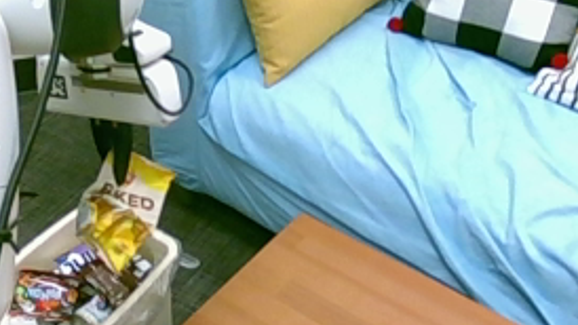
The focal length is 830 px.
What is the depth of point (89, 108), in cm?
105.5
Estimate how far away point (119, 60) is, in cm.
97.7
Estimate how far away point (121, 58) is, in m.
0.975
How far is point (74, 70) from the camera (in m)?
1.038
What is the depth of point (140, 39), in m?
0.985
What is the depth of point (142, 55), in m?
0.963
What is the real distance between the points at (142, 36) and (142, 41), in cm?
1.2
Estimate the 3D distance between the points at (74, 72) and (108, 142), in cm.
9.8
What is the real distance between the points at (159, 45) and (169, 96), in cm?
6.0
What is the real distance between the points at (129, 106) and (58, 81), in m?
0.112
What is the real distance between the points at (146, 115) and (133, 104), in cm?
2.1
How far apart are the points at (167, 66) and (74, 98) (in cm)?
13.8
